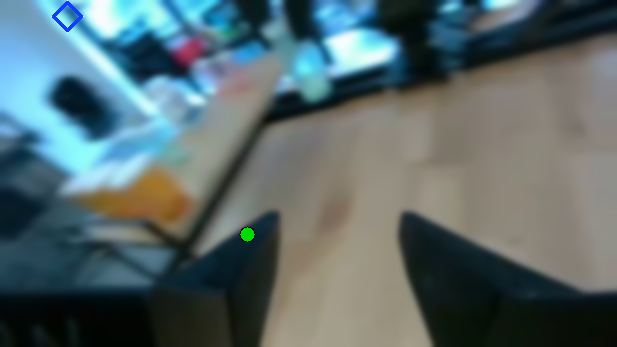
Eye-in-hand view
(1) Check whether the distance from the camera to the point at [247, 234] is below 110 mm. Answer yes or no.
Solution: Yes.
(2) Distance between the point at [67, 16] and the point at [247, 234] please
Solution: The direct distance between the point at [67, 16] and the point at [247, 234] works out to 3814 mm.
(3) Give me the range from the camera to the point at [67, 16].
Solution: The z-distance from the camera to the point at [67, 16] is 2822 mm.
